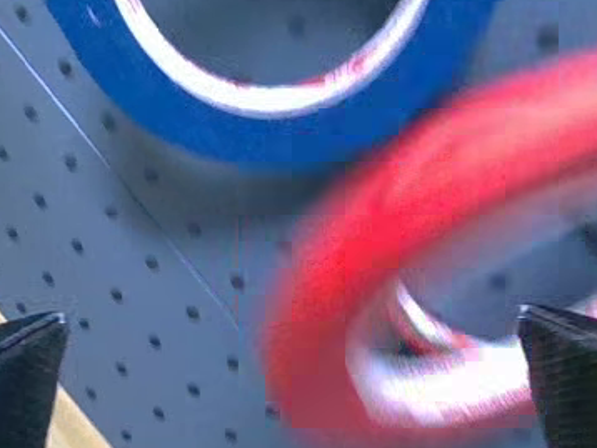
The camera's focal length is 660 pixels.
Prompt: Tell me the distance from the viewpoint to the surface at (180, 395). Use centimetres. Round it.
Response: About 27 cm

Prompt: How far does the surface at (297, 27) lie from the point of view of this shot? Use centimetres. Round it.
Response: About 18 cm

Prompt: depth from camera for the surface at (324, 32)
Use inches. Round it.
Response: About 7 in

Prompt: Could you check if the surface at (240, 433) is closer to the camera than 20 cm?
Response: No

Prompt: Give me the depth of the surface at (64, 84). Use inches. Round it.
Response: About 9 in

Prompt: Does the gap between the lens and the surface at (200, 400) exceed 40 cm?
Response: No

